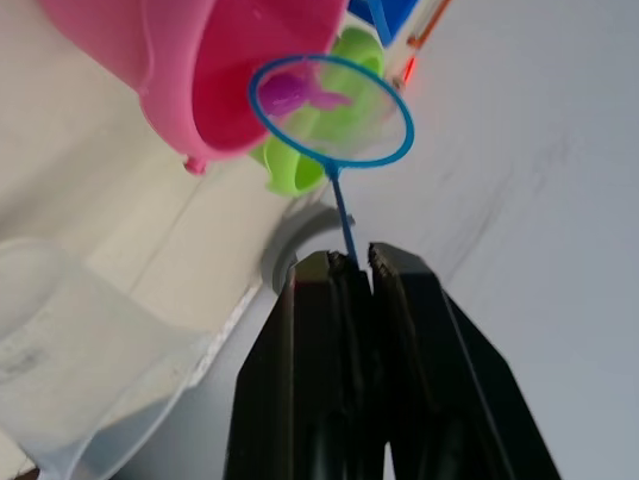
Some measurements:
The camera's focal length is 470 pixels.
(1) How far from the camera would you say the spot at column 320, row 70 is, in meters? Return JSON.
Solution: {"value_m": 0.204}
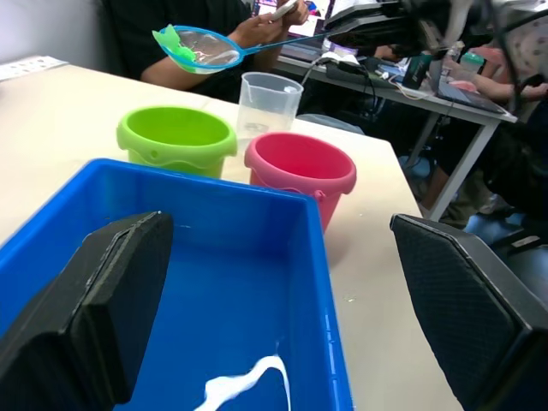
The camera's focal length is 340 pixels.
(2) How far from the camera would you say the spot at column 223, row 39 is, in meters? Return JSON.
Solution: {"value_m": 0.335}
